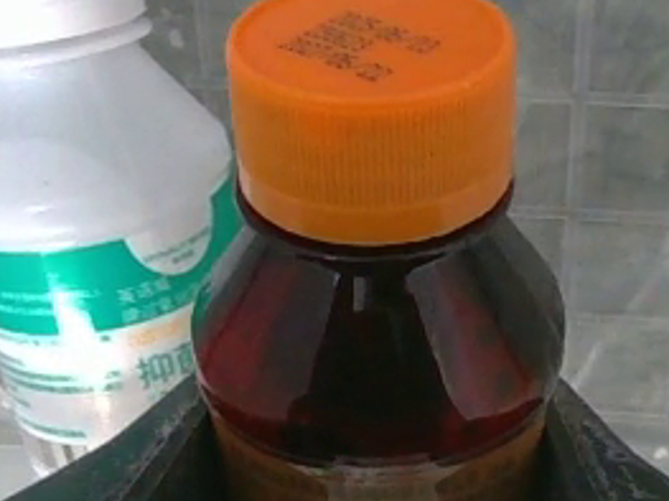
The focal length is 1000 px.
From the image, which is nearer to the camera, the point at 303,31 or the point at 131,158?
the point at 303,31

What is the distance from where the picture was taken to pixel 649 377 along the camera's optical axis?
190mm

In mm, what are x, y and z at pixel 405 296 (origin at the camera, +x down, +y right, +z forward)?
(5, 7, 99)

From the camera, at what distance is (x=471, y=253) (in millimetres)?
100

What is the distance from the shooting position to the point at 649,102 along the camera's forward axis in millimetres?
167

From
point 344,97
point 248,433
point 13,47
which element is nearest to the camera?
point 344,97

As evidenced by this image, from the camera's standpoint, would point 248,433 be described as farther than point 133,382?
No

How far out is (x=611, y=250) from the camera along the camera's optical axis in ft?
0.591

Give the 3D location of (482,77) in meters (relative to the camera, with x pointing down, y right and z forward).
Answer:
(-0.016, 0.013, 0.089)

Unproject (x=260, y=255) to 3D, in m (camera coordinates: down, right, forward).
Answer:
(0.001, -0.007, 0.105)

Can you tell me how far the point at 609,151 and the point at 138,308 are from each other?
84mm

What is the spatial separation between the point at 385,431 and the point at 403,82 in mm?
36

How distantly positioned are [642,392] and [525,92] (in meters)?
0.065

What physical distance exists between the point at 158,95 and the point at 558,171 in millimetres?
70

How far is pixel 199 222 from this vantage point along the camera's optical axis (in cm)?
16.0

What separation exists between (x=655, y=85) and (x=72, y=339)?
0.339ft

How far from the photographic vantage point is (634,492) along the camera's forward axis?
0.092 meters

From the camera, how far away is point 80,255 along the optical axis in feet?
0.495

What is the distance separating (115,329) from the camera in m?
0.156

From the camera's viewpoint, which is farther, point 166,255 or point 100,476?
point 166,255

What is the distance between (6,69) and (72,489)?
0.243 feet

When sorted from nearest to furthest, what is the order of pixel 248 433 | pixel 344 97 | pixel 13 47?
pixel 344 97 → pixel 248 433 → pixel 13 47

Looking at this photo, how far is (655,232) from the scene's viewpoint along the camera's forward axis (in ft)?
0.580
